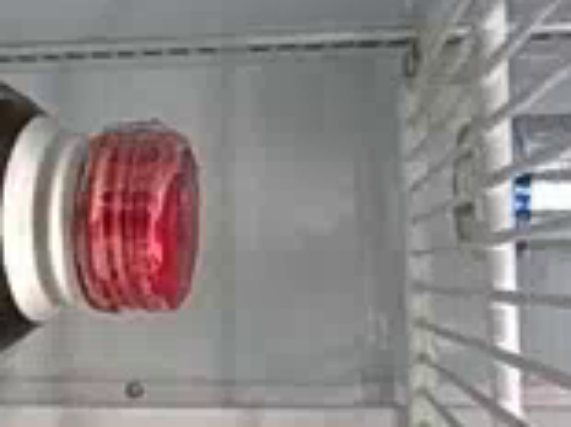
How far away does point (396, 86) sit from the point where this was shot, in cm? 43.8 centimetres
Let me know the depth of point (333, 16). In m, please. 0.383 metres
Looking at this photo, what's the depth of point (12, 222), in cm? 13.5 centimetres
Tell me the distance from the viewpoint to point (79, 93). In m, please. 0.449 metres
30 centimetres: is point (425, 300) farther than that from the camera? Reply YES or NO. YES
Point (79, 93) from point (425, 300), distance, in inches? 8.7 inches
